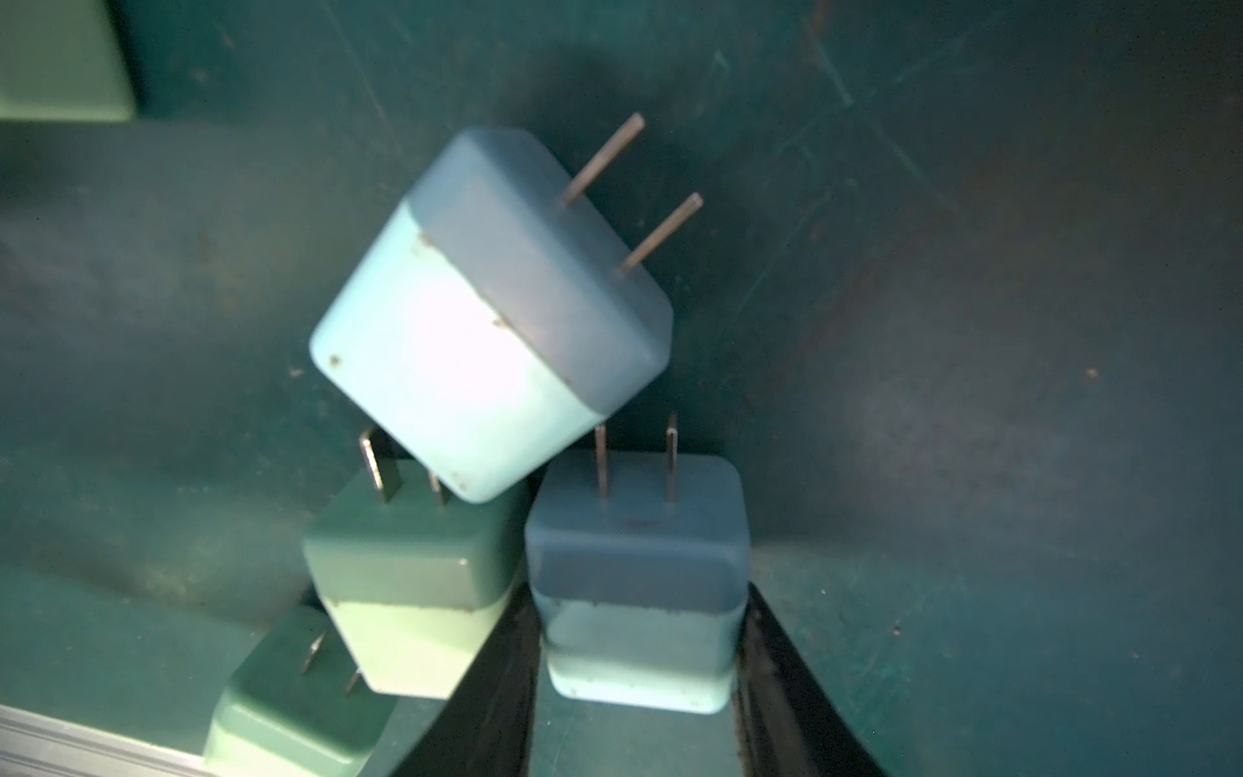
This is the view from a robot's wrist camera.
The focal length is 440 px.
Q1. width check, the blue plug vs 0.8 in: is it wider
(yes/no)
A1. Yes

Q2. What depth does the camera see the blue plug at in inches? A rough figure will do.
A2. Around 3 in

